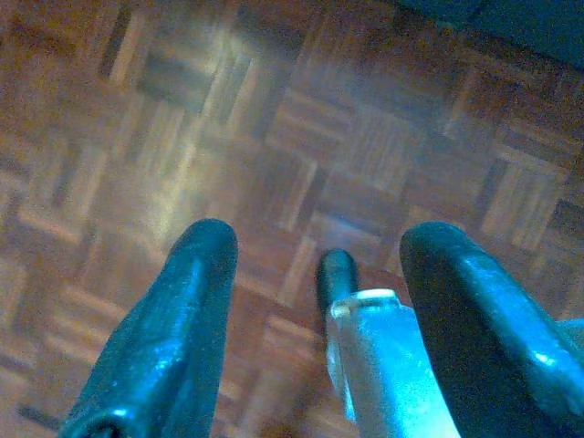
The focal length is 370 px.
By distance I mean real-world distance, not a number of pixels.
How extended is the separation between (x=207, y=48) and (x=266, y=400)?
0.642 m

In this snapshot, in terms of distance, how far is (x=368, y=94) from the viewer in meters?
0.631

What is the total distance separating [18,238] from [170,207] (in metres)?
0.300

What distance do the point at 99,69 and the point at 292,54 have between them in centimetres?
34.8

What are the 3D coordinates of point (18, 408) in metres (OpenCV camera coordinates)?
(-0.523, 0.363, 0.697)

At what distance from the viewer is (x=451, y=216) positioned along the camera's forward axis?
2.096ft

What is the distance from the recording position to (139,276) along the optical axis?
660 millimetres

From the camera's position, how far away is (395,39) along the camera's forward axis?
62.2cm

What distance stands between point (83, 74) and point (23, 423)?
671 mm

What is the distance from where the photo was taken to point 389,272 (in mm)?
644

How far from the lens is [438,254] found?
8.2cm

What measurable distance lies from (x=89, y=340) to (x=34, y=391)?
0.158 m

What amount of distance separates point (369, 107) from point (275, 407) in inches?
22.32

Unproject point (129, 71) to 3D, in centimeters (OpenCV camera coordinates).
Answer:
(-29.1, -26.5, 64.9)

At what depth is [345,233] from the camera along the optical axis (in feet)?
2.109

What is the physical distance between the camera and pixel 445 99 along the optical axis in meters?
0.627

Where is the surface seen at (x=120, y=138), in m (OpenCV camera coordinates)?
(-0.308, -0.146, 0.654)

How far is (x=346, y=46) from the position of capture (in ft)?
2.062
